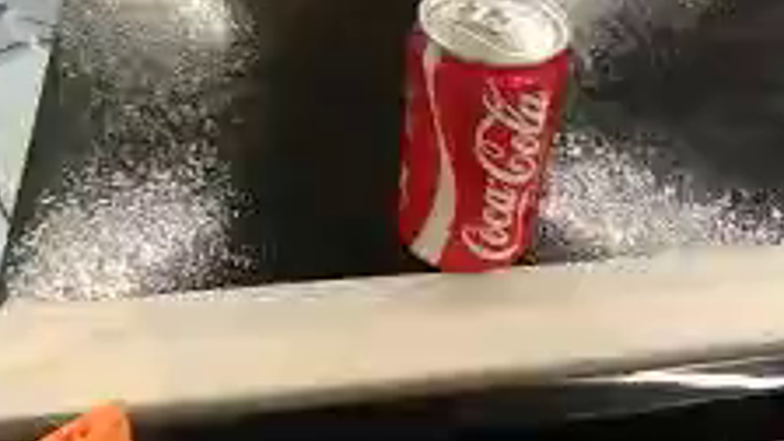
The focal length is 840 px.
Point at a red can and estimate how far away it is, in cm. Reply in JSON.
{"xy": [484, 61], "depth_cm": 27.8}
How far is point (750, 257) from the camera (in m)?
0.377
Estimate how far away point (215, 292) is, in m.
0.332
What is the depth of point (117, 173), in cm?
37.4
